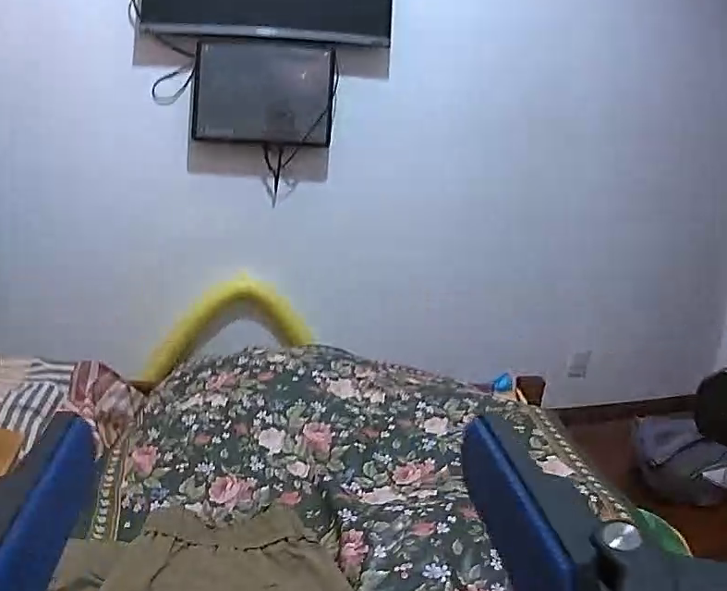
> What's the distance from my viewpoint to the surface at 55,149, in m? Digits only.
1.452
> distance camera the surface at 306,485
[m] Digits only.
0.736
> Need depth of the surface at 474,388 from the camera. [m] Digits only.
1.012
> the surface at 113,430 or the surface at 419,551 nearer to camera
surface at 419,551
